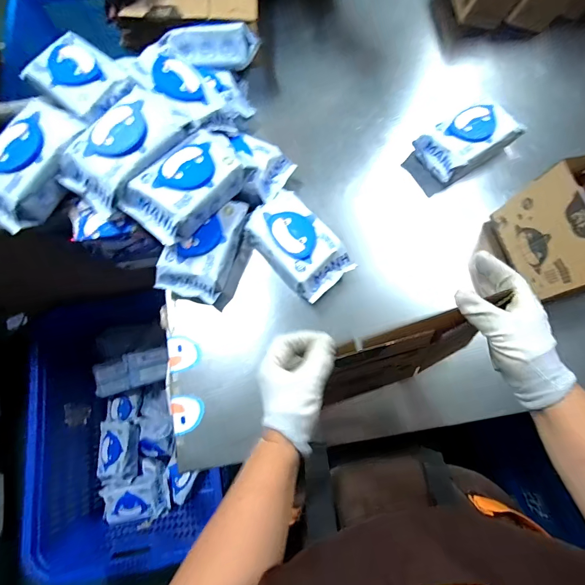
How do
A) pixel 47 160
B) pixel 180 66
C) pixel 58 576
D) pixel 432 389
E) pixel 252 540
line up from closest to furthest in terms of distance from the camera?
1. pixel 252 540
2. pixel 47 160
3. pixel 180 66
4. pixel 432 389
5. pixel 58 576

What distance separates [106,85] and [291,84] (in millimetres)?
448

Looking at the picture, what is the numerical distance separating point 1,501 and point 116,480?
45.8 centimetres

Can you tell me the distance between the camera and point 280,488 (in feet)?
1.103

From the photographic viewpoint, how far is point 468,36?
82.1 centimetres

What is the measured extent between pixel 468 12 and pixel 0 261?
68.52 inches

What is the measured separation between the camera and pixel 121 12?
0.687 m

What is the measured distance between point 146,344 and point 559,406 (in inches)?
45.91

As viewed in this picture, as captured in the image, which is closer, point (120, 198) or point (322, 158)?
point (120, 198)

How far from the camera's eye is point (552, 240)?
543mm

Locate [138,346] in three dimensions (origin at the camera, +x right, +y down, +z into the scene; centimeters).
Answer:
(-54.2, 18.9, 117.7)

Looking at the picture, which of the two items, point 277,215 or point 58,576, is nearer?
point 277,215

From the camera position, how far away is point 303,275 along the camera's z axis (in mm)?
569

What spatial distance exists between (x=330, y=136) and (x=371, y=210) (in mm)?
230

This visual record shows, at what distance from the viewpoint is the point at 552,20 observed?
799mm

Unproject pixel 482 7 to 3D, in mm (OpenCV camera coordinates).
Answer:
(427, -641, 752)

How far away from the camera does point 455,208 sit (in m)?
0.677

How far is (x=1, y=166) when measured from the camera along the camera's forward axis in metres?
0.517

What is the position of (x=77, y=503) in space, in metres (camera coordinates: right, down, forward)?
(-0.639, 0.628, 0.994)

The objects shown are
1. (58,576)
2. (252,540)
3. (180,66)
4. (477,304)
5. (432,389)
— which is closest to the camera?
(252,540)

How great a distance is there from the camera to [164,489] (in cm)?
107.9

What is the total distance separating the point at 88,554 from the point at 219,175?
121.3 centimetres

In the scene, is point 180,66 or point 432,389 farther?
point 432,389
